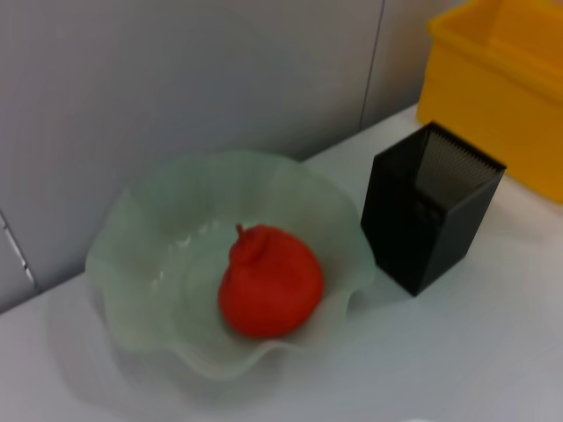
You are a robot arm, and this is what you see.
the fruit plate, width
(in m)

0.216 meters

Depth-wise, which is further back, the pen holder or the fruit plate?

the fruit plate

What's the depth to the orange (m)?

0.398 meters

Tell me how far it is between the pen holder at (427,207) and the fruit plate at (149,255). (in m)

0.231 meters

